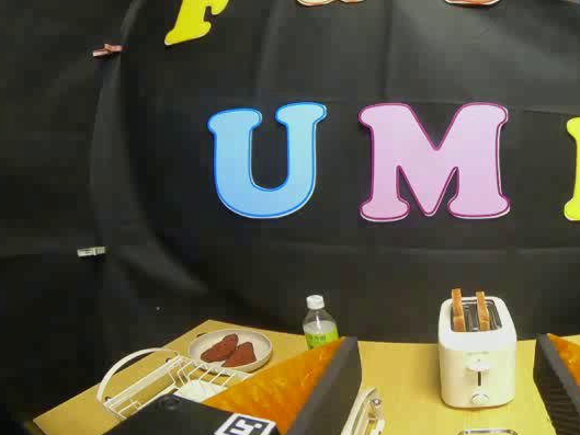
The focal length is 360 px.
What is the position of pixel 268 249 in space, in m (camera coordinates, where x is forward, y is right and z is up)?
(0.917, -0.059, -0.090)

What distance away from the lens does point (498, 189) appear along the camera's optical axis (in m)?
0.693

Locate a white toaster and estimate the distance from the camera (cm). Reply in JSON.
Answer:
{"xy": [477, 362], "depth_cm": 41.4}

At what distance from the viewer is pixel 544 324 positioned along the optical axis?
26.72 inches

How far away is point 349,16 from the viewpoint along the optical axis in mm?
790

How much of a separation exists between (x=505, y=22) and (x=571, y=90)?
0.870ft

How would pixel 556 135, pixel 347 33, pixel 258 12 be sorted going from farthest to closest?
pixel 258 12
pixel 347 33
pixel 556 135

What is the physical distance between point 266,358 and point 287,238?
0.334 metres

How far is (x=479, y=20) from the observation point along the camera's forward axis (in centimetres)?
66.7

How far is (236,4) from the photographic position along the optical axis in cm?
92.1

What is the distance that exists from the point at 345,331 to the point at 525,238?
51.7 cm

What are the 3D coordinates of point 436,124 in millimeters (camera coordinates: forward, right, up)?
(731, 318, 243)

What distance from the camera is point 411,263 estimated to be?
2.564 ft

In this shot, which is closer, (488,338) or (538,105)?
(488,338)

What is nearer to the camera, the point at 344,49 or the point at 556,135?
the point at 556,135

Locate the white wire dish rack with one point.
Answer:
(140,381)

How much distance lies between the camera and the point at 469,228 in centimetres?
72.6

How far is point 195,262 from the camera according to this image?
3.348 feet

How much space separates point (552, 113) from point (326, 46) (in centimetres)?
59.6

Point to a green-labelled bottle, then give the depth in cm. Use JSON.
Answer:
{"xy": [318, 323], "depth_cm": 59.6}
